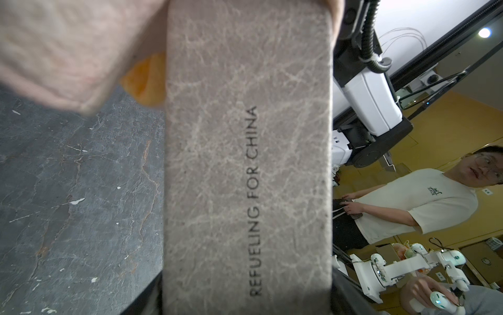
Query: Please report the distance between the fingertips and the case @ column 247, row 163. Give it in inches.
Result: 2.2 inches.
